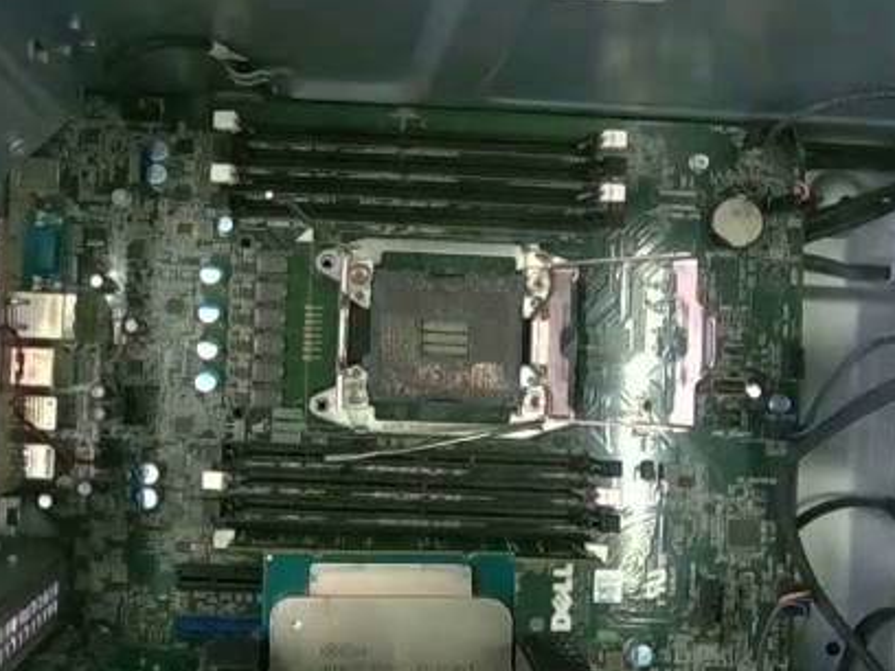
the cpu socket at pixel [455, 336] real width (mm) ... 90
